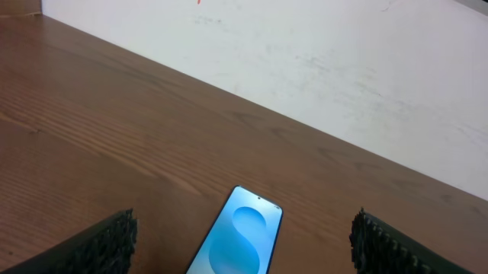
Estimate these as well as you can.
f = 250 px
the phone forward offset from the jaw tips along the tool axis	0.114 meters.
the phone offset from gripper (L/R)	0.009 meters left.
